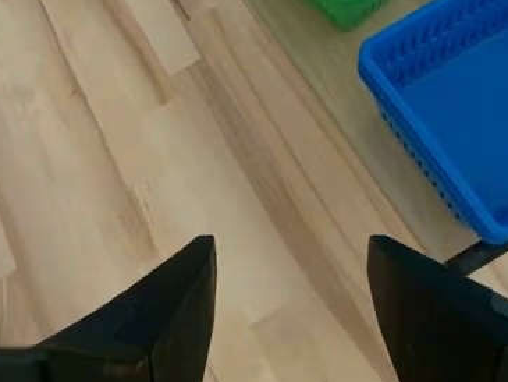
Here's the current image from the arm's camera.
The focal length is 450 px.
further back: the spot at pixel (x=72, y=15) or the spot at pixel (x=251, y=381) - The spot at pixel (x=72, y=15).
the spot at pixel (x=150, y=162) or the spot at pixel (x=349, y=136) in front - The spot at pixel (x=349, y=136).
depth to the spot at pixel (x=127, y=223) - 18.0 inches.
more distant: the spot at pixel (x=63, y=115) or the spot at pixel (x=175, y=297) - The spot at pixel (x=63, y=115).
